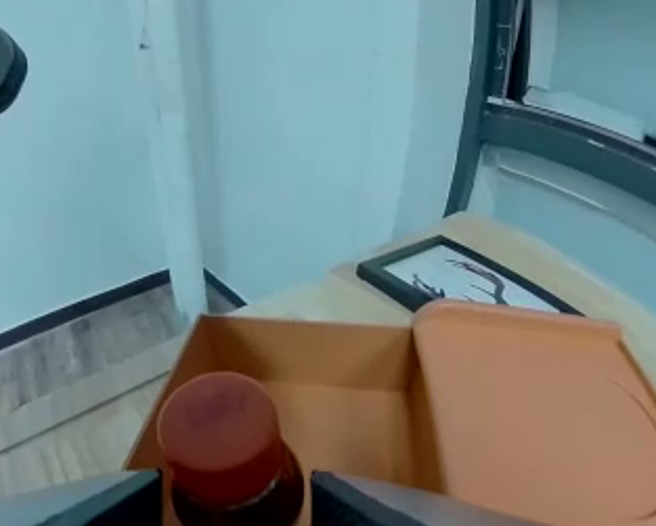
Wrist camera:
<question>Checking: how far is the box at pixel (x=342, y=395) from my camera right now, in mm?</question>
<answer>195</answer>
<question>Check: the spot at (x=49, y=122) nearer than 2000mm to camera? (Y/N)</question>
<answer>Y.</answer>
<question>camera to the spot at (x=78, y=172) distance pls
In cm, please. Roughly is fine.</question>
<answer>105</answer>
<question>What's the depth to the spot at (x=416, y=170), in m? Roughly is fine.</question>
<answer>0.69</answer>
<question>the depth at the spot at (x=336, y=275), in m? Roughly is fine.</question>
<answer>0.34</answer>
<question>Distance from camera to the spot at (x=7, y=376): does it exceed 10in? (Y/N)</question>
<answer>Y.</answer>
